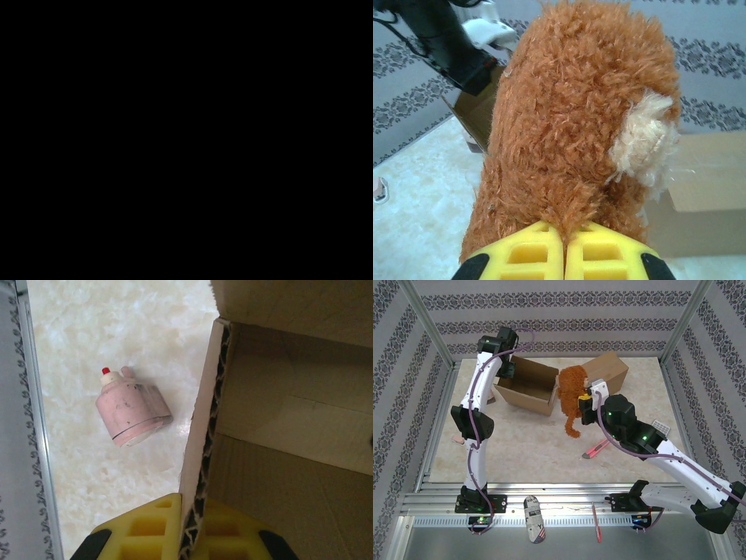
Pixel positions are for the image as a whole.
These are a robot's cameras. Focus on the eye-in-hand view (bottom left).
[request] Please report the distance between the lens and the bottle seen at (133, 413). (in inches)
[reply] approximately 9.7 in
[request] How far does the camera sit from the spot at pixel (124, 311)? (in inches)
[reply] approximately 12.8 in
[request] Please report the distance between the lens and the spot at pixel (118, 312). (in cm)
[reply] approximately 32.8 cm
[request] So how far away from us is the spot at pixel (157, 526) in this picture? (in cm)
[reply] approximately 7.1 cm
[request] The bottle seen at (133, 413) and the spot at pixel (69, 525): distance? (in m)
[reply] approximately 0.285 m
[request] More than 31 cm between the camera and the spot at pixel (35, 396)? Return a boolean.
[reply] true
